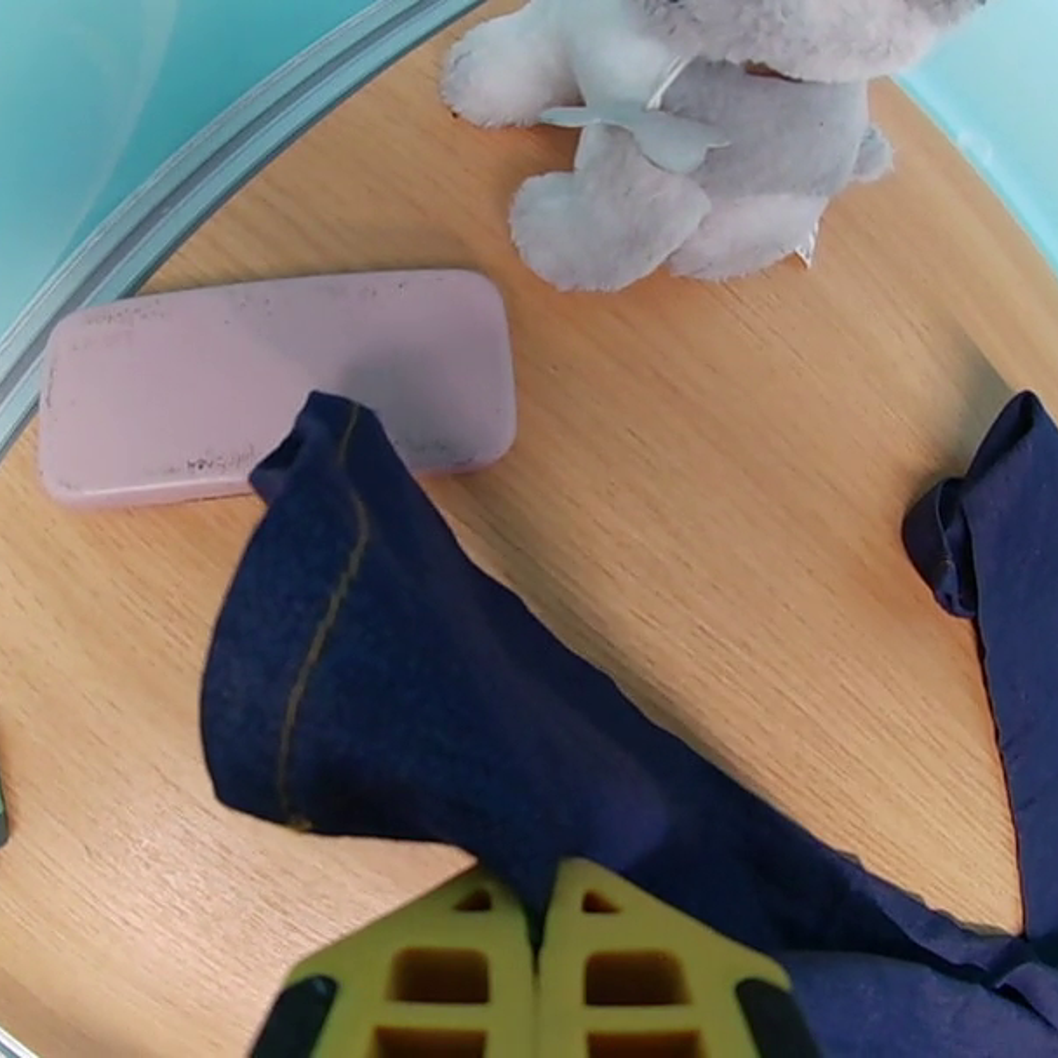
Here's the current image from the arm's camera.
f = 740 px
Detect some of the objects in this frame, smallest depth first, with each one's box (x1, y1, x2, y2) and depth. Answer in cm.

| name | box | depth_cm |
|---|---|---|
| gray plush toy | [442, 0, 985, 291] | 17.9 |
| pink glasses case | [38, 270, 515, 506] | 20.2 |

